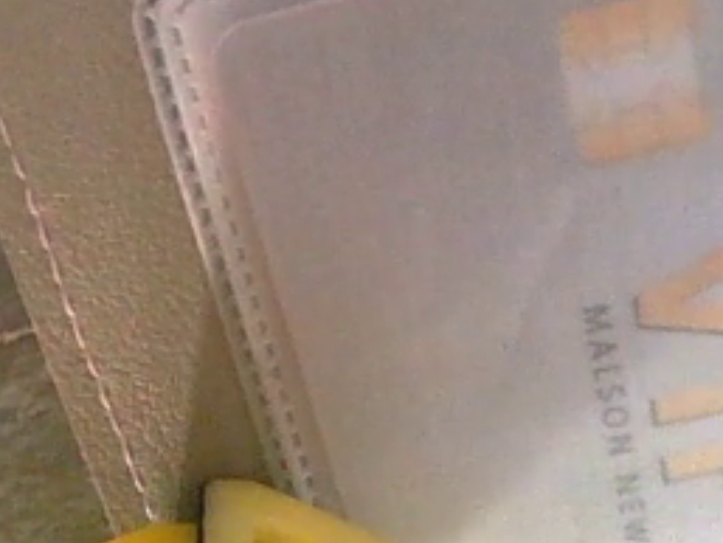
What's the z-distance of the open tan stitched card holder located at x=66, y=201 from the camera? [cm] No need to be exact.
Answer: 8
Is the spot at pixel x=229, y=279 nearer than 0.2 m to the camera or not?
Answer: yes
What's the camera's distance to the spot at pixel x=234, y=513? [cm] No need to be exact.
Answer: 9
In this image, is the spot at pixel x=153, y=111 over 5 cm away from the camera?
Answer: yes
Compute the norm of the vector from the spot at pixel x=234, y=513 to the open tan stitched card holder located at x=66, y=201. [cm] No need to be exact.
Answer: 3
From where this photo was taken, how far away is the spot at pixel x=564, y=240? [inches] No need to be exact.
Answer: 3
